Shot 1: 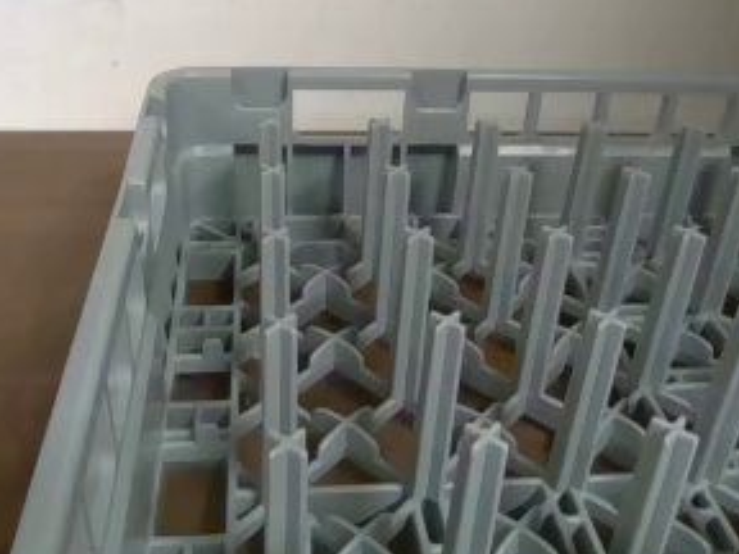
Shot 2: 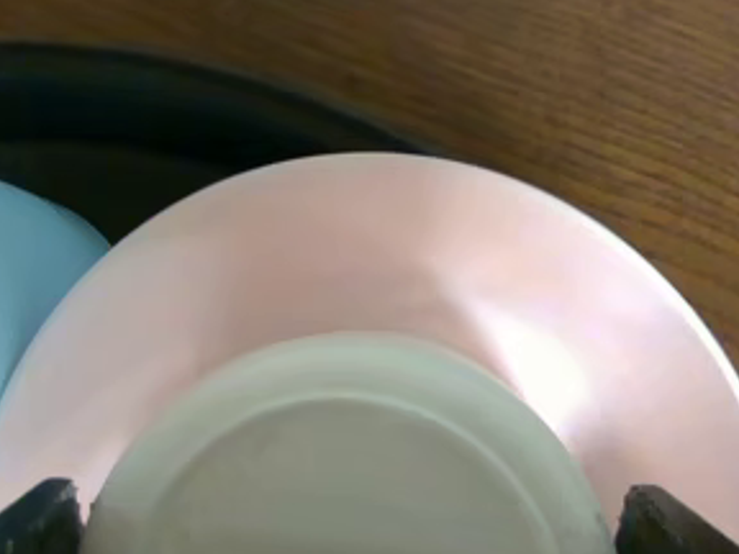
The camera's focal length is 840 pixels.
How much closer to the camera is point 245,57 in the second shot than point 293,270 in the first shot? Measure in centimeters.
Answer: 24.1 centimetres.
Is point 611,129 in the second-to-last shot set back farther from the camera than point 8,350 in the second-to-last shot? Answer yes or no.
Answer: Yes.
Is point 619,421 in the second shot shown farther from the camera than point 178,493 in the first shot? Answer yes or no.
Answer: No.
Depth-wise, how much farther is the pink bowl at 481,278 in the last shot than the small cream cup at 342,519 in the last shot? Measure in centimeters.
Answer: About 4.5 centimetres.
